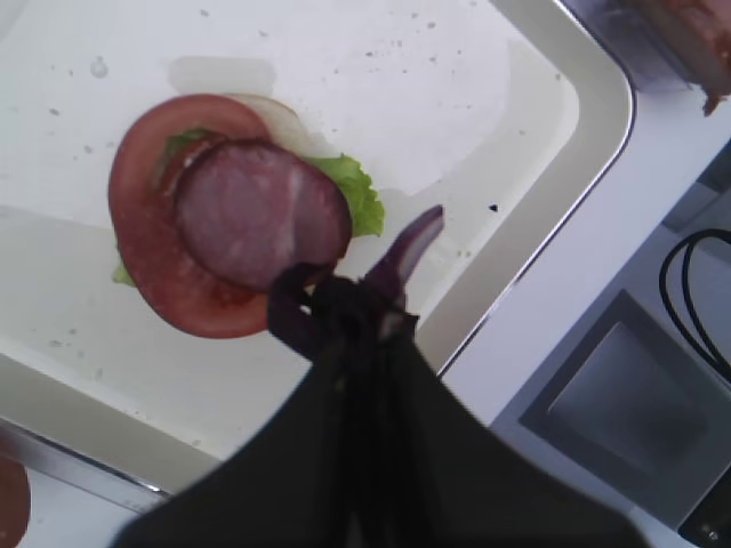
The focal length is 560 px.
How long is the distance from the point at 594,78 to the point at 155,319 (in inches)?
8.30

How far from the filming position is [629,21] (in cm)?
22.4

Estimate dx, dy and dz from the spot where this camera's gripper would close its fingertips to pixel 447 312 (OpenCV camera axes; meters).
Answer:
(0.036, 0.002, 0.136)

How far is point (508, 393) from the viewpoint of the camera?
0.291 metres

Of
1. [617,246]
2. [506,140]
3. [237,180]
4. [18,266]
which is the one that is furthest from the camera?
[617,246]

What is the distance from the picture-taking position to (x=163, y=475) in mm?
242

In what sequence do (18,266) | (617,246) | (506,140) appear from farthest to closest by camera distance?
(617,246)
(506,140)
(18,266)

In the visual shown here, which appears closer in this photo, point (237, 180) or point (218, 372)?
point (237, 180)

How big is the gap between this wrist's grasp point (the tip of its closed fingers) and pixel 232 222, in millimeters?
93

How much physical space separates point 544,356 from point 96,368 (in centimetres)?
21.1

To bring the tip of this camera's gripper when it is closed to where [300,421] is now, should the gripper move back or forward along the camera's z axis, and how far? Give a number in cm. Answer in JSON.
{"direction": "back", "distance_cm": 3.9}

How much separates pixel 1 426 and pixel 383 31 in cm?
21.0

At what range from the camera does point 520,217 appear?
0.830ft

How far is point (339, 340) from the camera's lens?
0.114 meters

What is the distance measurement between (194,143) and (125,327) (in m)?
0.089

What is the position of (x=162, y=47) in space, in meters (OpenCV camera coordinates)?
(-0.075, -0.074, 0.208)

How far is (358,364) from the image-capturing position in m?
0.107

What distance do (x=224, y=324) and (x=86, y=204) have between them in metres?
0.071

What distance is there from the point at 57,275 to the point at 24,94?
2.72 inches

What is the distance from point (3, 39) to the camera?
0.197 meters

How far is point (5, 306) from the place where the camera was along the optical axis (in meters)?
0.221

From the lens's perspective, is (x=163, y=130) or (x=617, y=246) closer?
(x=163, y=130)

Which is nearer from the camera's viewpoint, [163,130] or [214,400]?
[163,130]

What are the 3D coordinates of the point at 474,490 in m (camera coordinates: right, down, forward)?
(0.012, 0.027, 0.063)

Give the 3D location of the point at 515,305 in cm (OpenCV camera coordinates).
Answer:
(7.3, 2.8, 27.5)

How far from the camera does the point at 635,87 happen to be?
0.830ft

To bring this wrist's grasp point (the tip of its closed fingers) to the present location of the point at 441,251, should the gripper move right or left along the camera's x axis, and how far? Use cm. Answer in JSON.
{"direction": "right", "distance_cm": 3.3}
